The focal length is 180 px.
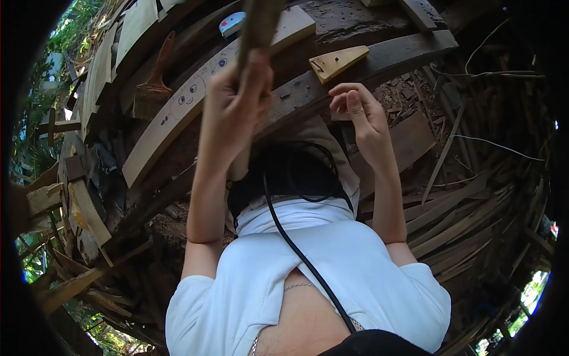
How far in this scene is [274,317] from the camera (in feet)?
0.45

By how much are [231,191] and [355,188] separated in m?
0.28

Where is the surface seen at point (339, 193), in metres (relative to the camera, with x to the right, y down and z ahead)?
(0.111, 0.027, 0.372)

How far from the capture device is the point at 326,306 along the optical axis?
149 mm

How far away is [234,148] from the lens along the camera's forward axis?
160 mm

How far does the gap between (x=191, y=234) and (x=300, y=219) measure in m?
0.19

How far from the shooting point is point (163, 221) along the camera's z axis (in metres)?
1.11

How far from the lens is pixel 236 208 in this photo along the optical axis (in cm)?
38.8

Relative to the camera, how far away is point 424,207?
901mm

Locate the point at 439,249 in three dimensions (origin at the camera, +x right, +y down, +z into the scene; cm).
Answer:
(119.4, 54.0, 97.1)

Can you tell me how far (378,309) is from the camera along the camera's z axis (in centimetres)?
13.1

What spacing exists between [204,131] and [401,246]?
358 mm

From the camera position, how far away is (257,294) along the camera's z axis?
0.512 ft

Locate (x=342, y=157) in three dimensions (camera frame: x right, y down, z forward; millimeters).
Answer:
(131, -55, 412)

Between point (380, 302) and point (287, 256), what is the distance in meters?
0.12

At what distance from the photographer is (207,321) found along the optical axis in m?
0.14

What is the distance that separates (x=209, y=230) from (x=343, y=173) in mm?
301
